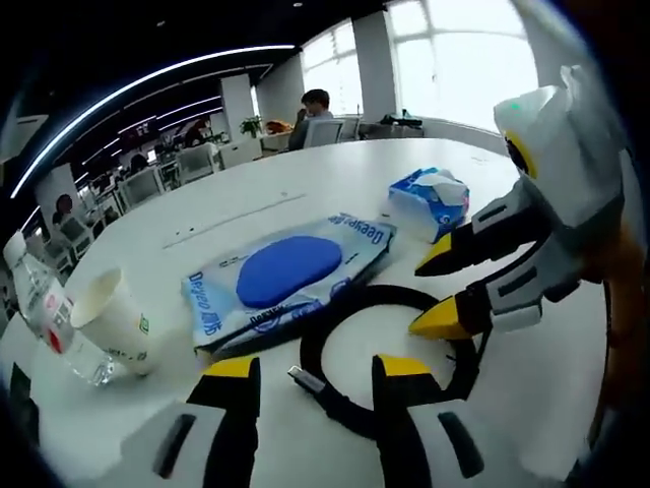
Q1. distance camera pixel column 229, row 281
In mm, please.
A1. About 202 mm

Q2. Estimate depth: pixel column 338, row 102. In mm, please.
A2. About 3134 mm

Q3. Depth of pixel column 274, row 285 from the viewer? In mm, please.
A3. About 192 mm

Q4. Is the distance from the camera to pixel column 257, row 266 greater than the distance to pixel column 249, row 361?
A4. Yes

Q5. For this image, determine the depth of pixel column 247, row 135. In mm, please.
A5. About 3001 mm

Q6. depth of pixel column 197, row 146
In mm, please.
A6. About 2098 mm

